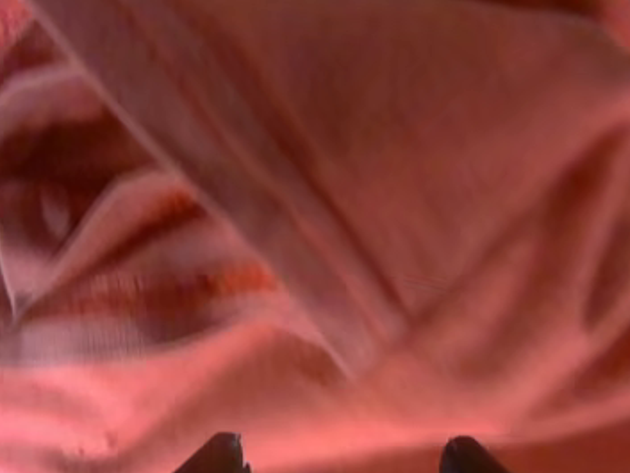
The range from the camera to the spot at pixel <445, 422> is 116 millimeters.
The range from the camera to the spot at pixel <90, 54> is 96 millimeters.
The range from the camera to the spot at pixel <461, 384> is 111 millimeters.
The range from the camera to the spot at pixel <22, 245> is 106 millimeters.
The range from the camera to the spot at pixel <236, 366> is 124 millimeters.
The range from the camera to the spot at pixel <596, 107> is 100 millimeters.
